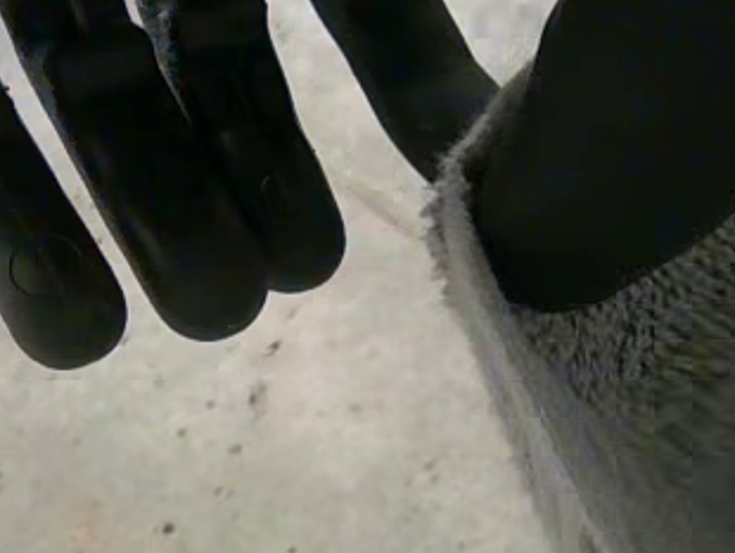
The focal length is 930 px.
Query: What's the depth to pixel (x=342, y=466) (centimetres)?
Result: 58.1 cm
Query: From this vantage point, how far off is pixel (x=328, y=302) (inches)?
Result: 25.9 in
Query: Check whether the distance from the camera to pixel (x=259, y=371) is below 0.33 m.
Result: No
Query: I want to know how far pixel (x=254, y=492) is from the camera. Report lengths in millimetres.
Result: 584 mm
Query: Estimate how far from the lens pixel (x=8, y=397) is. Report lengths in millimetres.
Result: 668 mm
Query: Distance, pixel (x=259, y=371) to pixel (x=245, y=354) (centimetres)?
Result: 1.9 cm
